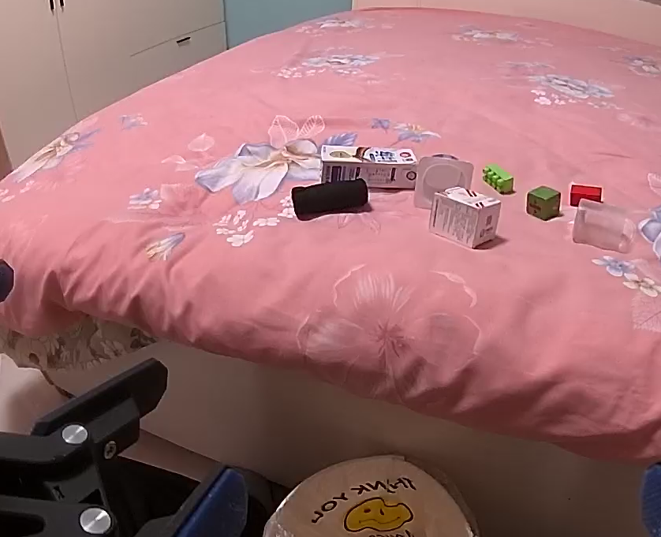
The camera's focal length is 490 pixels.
From this vantage point, how far off is the spot at pixel x=594, y=330 (centimeters)? Leave out the unit.
35.1
From where this photo was taken, how far away is the spot at pixel x=509, y=509 (centimeters)? Leave out the unit.
58.5
Estimate how far from the lens the spot at pixel x=84, y=35 is. Report lengths in centimeters. Leave out the unit.
182.3
Find which of the spot at pixel x=596, y=70 and the spot at pixel x=386, y=261 lies farther from the camera.
spot at pixel x=596, y=70
Is the spot at pixel x=106, y=501 or the spot at pixel x=265, y=5 the nearer one?
spot at pixel x=106, y=501
what is distance between the spot at pixel x=106, y=501 and the spot at pixel x=386, y=261
Report lengths in centimeters. Leave out the unit.
36.0
